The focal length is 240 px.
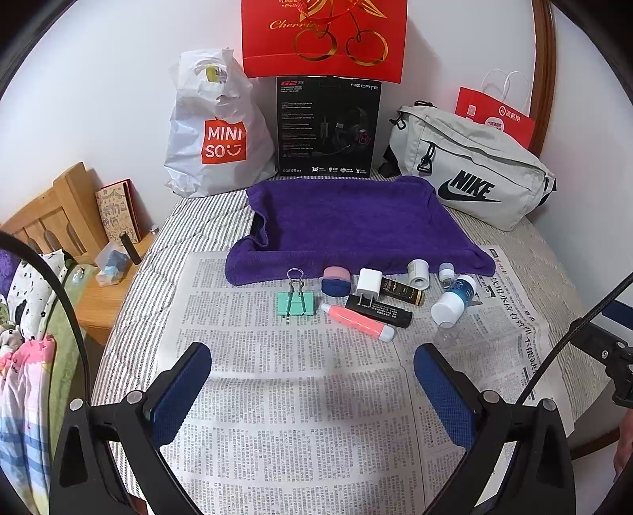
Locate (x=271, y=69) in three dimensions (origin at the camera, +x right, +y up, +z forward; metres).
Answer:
(-0.080, 0.391, 0.335)

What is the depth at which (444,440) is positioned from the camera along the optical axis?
0.171 meters

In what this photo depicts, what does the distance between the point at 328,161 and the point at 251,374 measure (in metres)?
0.455

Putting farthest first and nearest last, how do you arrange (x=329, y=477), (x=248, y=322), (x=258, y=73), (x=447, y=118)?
(x=447, y=118) → (x=258, y=73) → (x=248, y=322) → (x=329, y=477)

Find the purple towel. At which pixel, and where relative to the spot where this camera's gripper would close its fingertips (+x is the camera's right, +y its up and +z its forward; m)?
[352,222], offset (0.067, 0.123, 0.267)

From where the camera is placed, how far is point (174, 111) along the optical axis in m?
0.325

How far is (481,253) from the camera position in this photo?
30.3 cm

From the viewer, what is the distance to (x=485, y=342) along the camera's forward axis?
0.241m

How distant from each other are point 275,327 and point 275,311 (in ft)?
0.071

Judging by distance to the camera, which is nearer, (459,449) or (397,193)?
(459,449)

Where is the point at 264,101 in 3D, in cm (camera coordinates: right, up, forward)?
(-10.5, 37.5, 41.9)

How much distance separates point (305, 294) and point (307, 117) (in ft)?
1.213

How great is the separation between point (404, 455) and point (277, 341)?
0.584ft

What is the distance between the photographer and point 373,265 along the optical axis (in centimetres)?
31.0

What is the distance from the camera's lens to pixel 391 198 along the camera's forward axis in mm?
444

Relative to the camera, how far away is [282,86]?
0.364 m

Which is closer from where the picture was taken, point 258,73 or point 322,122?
point 258,73

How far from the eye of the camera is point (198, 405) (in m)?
0.196
